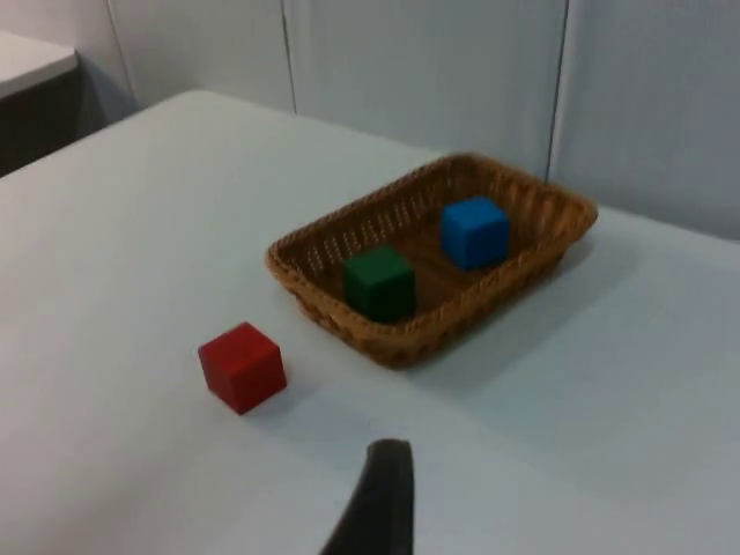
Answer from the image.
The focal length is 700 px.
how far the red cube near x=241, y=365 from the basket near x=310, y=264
16.2 cm
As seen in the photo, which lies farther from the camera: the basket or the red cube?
the basket
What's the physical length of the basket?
28.6 cm
